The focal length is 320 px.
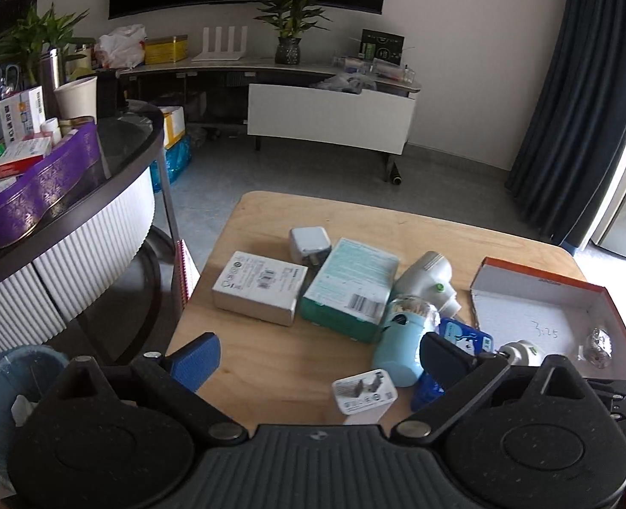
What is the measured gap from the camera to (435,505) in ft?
0.115

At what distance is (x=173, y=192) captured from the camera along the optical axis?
113.9 centimetres

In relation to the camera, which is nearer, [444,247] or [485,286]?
[485,286]

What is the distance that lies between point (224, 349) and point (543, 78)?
72.62 inches

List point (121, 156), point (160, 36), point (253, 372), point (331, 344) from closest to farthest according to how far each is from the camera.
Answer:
1. point (253, 372)
2. point (331, 344)
3. point (121, 156)
4. point (160, 36)

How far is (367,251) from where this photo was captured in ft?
1.093

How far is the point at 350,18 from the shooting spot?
1.164m

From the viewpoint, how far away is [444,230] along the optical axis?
0.441 m

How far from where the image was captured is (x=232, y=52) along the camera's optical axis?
1.264 metres

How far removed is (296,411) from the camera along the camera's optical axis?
22.7 centimetres

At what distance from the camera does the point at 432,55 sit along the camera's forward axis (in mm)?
1236

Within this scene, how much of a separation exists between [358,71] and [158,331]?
1.132 meters

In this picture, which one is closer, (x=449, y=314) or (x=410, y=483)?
(x=410, y=483)

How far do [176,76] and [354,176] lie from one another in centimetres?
90.6

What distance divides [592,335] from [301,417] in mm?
355

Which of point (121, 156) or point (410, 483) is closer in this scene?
point (410, 483)

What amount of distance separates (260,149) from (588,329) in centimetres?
145.8

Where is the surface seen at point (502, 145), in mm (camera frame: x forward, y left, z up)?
(1474, -1041, 612)

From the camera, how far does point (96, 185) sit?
13.45 inches

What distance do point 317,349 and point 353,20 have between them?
1472 mm

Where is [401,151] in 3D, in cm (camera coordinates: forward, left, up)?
(114.4, -33.3, 39.2)

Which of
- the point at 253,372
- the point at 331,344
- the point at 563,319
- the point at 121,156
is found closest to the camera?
the point at 253,372

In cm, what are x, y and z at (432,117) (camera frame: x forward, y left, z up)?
(146.2, -60.9, 70.9)
